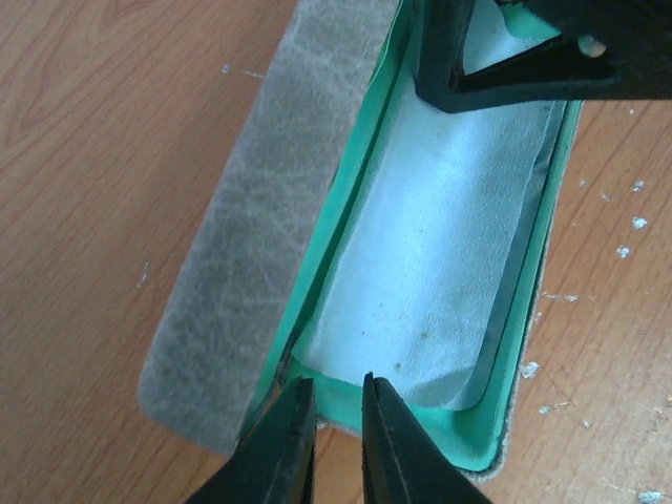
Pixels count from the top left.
In this image, the depth of the green-lined tray at x=347, y=210 is roughly 14.0 cm.
Of the pair the surface at x=566, y=70 and the surface at x=321, y=336, the one farther out is the surface at x=321, y=336.
The camera depth at the surface at x=440, y=206 is 14.2 cm.
